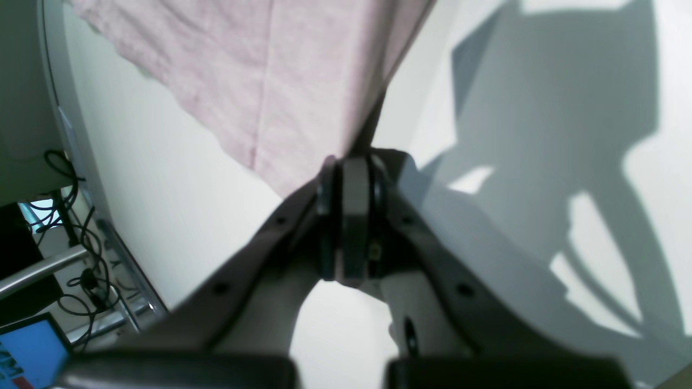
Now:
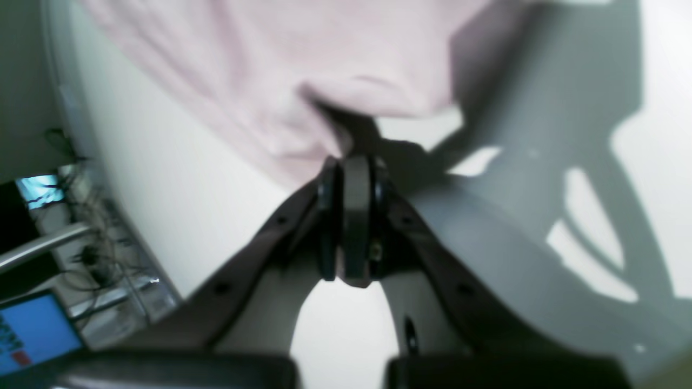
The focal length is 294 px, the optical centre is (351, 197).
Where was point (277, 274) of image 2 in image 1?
on the gripper
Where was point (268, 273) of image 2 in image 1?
on the gripper
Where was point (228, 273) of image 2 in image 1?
on the gripper
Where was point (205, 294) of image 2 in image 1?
on the gripper
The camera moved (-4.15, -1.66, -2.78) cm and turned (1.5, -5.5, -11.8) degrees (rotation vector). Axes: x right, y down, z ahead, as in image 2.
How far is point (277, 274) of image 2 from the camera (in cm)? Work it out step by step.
In image 1: it moves with the camera, so can't triangulate
Depth by eye ~ 7.4 cm
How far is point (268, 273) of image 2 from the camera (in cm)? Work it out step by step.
In image 1: it moves with the camera, so can't triangulate
Depth by eye ~ 7.0 cm
